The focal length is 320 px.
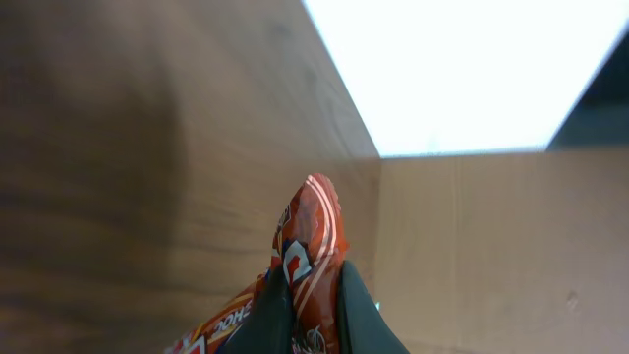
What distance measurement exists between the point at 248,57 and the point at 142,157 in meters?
0.148

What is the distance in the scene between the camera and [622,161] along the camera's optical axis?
59.7 cm

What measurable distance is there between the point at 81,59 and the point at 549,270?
29.55 inches

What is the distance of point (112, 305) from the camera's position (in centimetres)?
16.0

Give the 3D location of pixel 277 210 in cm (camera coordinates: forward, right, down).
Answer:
(32.2, -3.4, 3.5)

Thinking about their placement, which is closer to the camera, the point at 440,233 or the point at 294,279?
the point at 294,279

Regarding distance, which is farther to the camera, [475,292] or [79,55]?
[475,292]

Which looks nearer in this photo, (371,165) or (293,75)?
(293,75)

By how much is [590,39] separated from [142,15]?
0.493 metres

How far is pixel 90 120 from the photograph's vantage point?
0.154 meters

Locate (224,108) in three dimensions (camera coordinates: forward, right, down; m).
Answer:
(0.251, -0.069, -0.053)

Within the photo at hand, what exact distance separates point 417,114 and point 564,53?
230 millimetres

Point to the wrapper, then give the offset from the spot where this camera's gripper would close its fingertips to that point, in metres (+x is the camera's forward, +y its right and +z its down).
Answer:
[307, 241], offset (-0.013, -0.001, -0.018)

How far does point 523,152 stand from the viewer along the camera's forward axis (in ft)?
2.206

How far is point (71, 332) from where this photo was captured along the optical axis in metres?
0.142

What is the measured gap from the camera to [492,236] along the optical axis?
0.651m

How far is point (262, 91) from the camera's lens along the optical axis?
0.307 m

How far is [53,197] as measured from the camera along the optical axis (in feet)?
0.452
